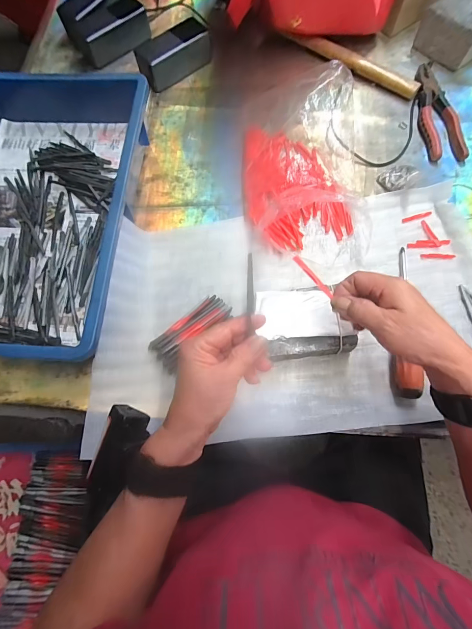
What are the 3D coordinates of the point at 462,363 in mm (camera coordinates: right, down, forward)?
(176, 38, 249)

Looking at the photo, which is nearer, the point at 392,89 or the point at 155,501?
the point at 155,501

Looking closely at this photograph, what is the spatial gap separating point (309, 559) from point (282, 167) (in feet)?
1.584

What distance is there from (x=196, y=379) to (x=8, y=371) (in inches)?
11.89

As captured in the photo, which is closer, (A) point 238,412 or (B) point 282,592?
(B) point 282,592

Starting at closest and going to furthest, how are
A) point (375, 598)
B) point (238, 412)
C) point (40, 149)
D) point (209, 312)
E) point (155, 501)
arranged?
point (375, 598) < point (155, 501) < point (238, 412) < point (209, 312) < point (40, 149)

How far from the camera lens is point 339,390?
38.3 centimetres

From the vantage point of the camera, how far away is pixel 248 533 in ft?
0.898

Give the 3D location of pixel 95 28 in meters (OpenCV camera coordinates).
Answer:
(-0.244, -0.497, 0.555)

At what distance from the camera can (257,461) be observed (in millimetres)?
429

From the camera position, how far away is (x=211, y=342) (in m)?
0.276

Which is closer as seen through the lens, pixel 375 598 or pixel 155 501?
pixel 375 598

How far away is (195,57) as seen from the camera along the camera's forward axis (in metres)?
0.564

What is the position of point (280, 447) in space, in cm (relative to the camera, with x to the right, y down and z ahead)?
(6.0, 18.3, 43.8)

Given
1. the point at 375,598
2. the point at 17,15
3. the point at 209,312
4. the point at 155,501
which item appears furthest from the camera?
the point at 17,15

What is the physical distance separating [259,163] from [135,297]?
0.285m

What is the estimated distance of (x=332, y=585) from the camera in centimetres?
20.3

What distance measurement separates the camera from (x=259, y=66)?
1.995 feet

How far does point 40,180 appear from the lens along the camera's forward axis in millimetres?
501

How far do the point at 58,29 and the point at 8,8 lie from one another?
2.139ft

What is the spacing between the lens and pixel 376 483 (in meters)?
0.406

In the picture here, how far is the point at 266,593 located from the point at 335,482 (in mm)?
242

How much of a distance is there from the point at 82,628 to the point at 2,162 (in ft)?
2.001
